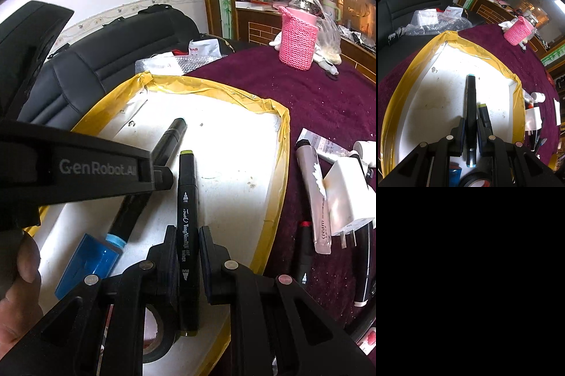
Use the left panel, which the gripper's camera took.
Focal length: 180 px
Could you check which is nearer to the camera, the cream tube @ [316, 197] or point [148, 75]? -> The cream tube @ [316, 197]
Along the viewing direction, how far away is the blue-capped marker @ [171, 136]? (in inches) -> 6.6 inches
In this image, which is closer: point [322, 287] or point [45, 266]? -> Point [322, 287]
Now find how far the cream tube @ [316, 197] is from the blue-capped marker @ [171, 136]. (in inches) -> 5.7 inches
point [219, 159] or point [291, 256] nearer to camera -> Point [291, 256]
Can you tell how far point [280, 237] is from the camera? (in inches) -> 5.0 inches
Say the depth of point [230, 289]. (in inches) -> 2.6 inches
